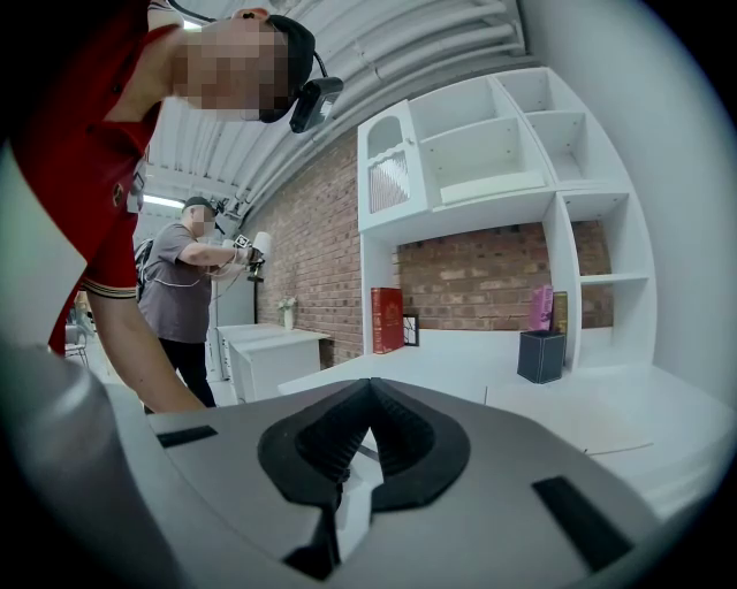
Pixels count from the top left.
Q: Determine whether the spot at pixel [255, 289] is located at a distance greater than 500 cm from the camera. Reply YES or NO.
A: NO
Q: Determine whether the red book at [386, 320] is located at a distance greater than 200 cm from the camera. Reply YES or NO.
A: NO
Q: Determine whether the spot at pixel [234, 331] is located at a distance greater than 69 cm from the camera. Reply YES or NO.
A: YES
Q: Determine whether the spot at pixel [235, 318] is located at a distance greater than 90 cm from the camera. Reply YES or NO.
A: YES
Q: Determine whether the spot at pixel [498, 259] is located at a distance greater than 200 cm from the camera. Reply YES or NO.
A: NO
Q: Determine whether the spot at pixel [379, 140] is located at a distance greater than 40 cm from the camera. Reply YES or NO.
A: YES
